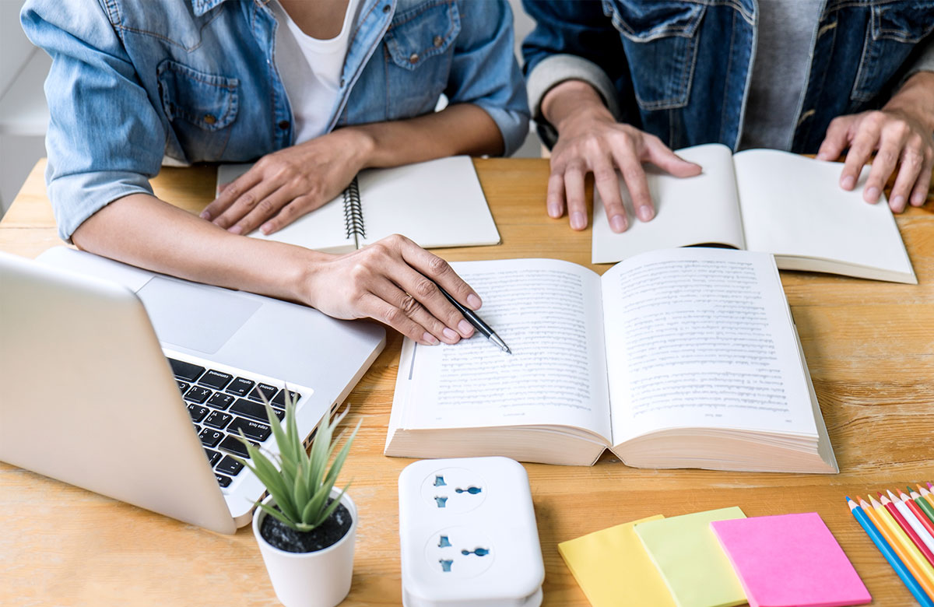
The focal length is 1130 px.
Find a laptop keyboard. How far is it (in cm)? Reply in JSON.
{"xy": [227, 412], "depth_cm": 80.4}
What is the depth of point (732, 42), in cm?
130.6
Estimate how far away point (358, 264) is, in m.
0.892
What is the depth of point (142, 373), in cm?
65.1
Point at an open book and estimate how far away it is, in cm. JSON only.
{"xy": [620, 368], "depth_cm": 84.4}
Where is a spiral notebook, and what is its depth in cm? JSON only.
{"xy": [394, 209], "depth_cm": 106.2}
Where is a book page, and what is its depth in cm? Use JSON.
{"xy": [702, 345], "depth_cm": 83.9}
